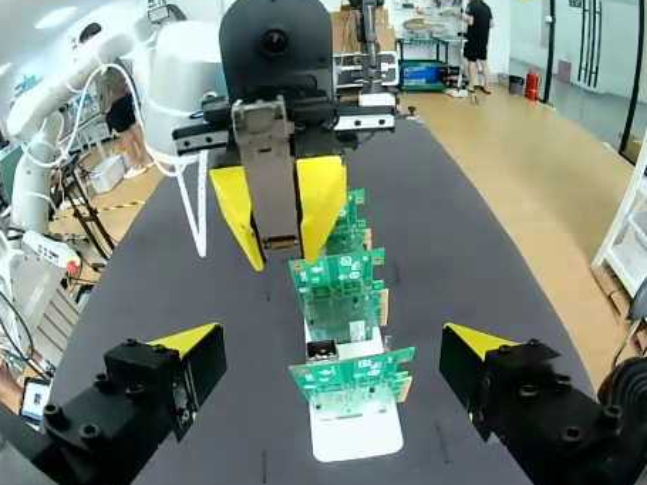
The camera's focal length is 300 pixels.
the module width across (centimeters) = 1.4
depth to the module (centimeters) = 8.0
